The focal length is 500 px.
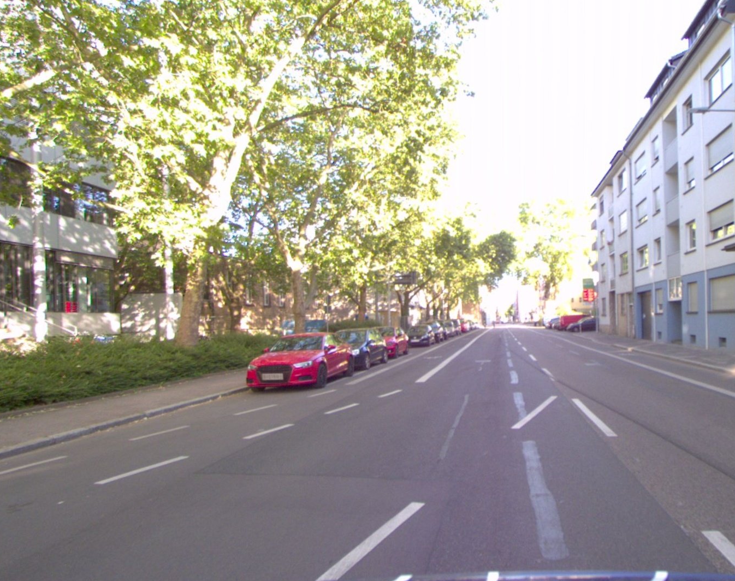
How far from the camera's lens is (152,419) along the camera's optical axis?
10.7 meters

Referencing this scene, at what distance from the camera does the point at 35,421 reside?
35.2 ft

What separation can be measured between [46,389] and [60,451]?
355cm

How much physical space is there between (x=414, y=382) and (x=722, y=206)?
1377cm

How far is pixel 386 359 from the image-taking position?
20.2m

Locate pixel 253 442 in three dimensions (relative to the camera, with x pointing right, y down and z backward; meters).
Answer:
(-1.56, 2.29, -7.95)

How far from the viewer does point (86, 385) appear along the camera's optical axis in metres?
12.4

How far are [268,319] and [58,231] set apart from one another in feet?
90.6

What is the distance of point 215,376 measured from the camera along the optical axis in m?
16.6

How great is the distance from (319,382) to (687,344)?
17499mm

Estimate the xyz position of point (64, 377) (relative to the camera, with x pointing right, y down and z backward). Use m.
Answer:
(-6.08, 1.91, -12.46)

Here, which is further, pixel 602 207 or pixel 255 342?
pixel 602 207

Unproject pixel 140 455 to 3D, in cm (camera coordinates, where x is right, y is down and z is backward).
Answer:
(-300, 235, -788)

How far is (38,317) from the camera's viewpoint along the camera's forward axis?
75.0 ft

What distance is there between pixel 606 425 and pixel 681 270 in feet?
60.5

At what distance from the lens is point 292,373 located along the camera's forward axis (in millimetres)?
12529

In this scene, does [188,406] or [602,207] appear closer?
[188,406]

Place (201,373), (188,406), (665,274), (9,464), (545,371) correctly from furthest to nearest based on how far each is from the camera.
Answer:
(665,274) > (201,373) > (545,371) > (188,406) > (9,464)

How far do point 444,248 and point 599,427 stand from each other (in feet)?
89.8

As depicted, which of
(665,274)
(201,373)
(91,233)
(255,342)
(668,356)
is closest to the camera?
(201,373)

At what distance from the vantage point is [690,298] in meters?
20.0

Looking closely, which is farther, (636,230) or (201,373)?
(636,230)

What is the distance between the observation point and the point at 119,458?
7.79 m
